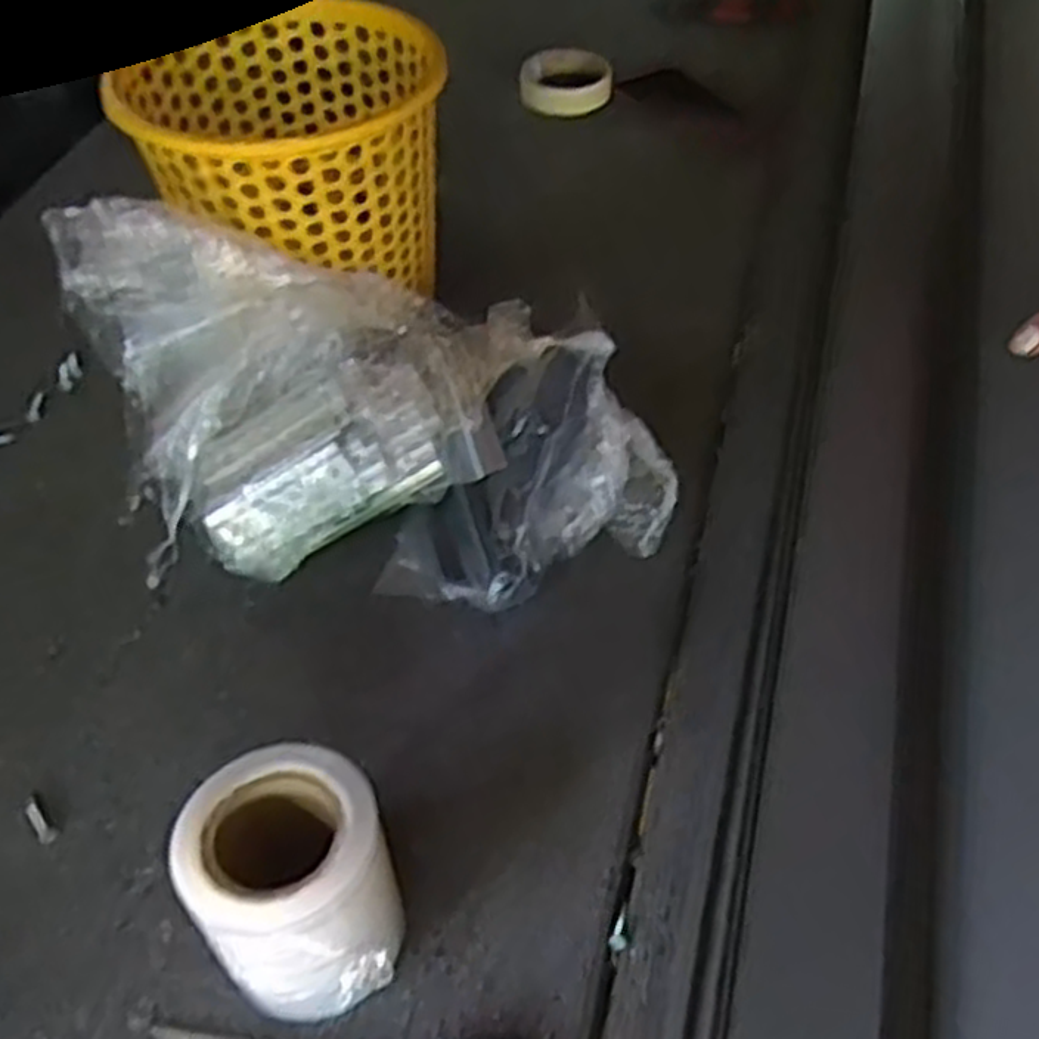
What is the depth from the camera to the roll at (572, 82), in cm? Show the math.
Edges: (518, 82), (613, 82)
Real size parallel to the image plane ~ 8.8 cm
Size in pixels = 613 - 518 = 95 px
Focal length ~ 1090 px
Distance from the camera = focal length * real size / size in pixels = 1090 * 8.8 / 95 = 101.0 cm
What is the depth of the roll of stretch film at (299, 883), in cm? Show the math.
Edges: (289, 743), (289, 1022)
Real size parallel to the image plane ~ 11.9 cm
Size in pixels = 1022 - 743 = 279 px
Distance from the camera = focal length * real size / size in pixels = 1090 * 11.9 / 279 = 46.5 cm
